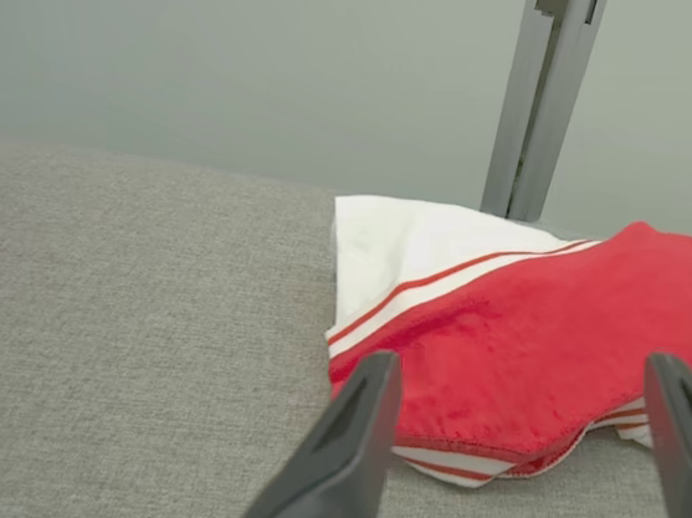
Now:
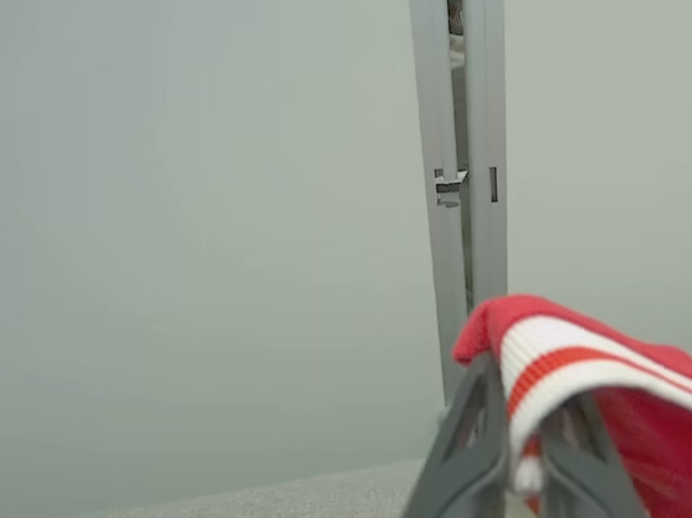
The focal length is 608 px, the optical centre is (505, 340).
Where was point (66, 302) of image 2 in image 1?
out of view
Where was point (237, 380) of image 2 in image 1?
[302, 122]
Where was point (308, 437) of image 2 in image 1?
hidden
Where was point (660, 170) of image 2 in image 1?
out of view
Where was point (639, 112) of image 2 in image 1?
out of view
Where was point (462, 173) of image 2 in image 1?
out of view
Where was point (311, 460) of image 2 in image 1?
hidden
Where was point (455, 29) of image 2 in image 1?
out of view
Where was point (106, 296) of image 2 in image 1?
out of view
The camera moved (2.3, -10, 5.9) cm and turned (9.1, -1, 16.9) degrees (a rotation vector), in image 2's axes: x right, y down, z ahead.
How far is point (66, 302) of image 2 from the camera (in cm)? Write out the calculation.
Match in image 1: out of view, so can't triangulate
Depth ≈ 54.0 cm
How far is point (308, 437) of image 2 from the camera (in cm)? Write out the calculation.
Match in image 1: hidden, so can't triangulate
Depth ≈ 66.4 cm
